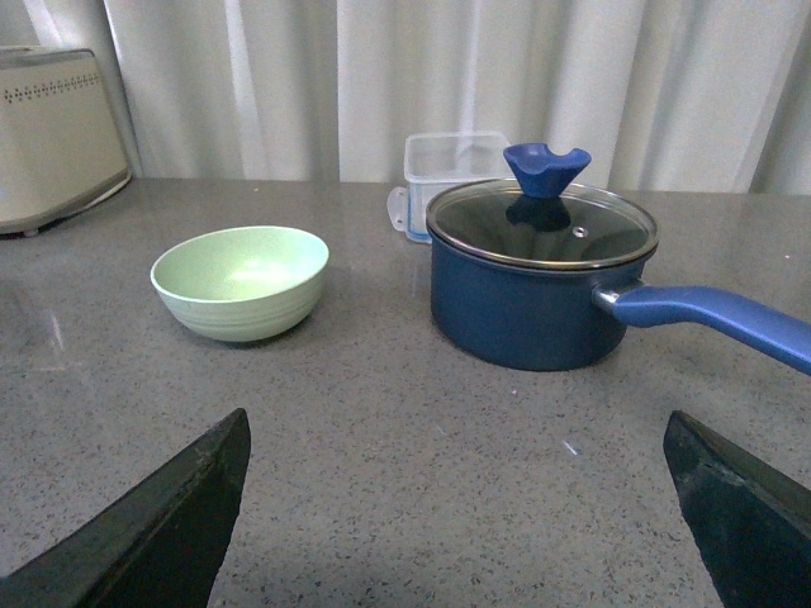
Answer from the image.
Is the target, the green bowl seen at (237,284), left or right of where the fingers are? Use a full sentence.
Horizontally, the green bowl seen at (237,284) is offset from the gripper to the left.
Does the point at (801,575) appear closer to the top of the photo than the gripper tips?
No.
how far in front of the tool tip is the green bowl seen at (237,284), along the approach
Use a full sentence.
Looking down the gripper's axis, the fingertips are behind the green bowl seen at (237,284) by 31.4 centimeters.
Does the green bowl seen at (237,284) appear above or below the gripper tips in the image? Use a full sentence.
In the image, the green bowl seen at (237,284) is above the gripper tips.
